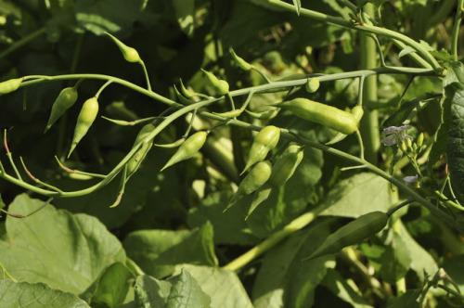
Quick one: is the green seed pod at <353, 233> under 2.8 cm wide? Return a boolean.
true
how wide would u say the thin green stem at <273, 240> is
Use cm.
approximately 0.7 cm
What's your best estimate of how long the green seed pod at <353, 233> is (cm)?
approximately 5.0 cm
